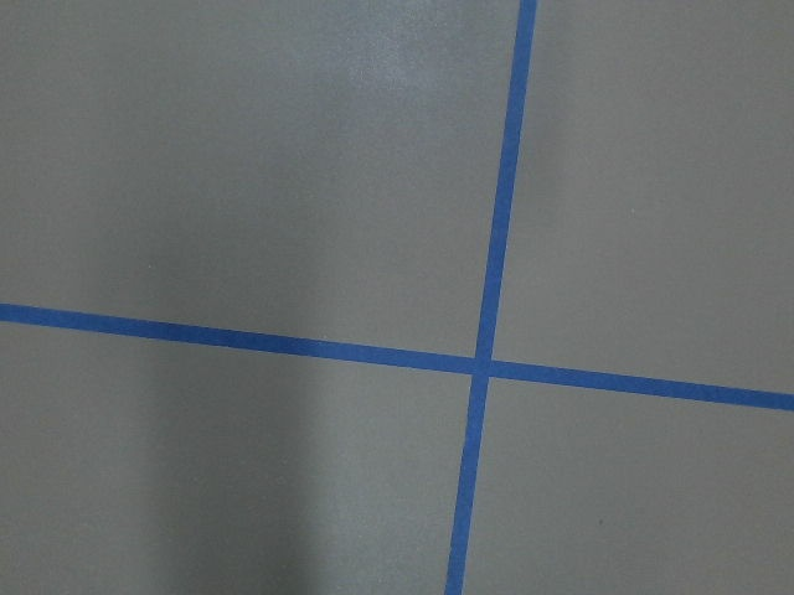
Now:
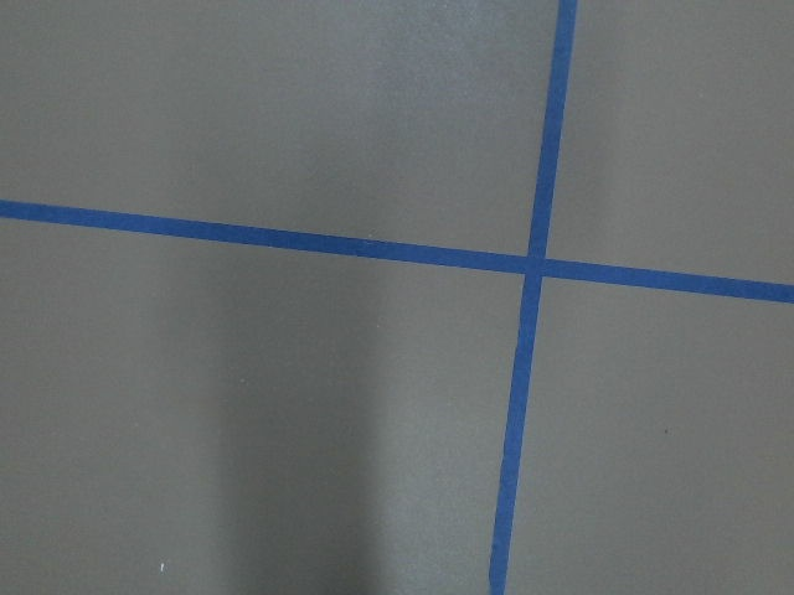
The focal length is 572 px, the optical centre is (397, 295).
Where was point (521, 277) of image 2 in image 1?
[469, 377]
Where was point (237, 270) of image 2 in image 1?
[190, 369]
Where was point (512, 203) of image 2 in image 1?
[461, 307]
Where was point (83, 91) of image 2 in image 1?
[33, 186]
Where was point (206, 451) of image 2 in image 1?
[156, 549]
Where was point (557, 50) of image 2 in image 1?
[505, 163]
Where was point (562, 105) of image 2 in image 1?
[509, 215]
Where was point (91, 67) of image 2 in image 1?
[41, 163]
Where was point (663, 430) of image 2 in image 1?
[600, 522]
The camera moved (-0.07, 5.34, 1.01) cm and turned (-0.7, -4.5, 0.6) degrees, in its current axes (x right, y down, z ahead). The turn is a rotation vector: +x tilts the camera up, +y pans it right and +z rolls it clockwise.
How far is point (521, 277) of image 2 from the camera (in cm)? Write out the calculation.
In image 1: (469, 377)
Lens distortion: small
With the camera's turn undone = (469, 377) rotated by (0.7, 4.5, -0.6) degrees = (516, 370)
Shift in y = 370 - 277 = 93 px
Pixels from centre = 370 - 295 = 75 px
Depth = (focal length * move down - pixels from centre * move ahead) / shift = (572 * 5.34 - 75 * 1.01) / 93 = (3054.48 - 75.75) / 93 = 2978.73 / 93 = 32.0 cm
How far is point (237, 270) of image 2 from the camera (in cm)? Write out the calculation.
In image 1: (190, 369)
Lens distortion: small
With the camera's turn undone = (190, 369) rotated by (0.7, 4.5, -0.6) degrees = (240, 362)
Shift in y = 362 - 270 = 92 px
Pixels from centre = 362 - 295 = 67 px
Depth = (focal length * move down - pixels from centre * move ahead) / shift = (572 * 5.34 - 67 * 1.01) / 92 = (3054.48 - 67.67) / 92 = 2986.81 / 92 = 32.5 cm
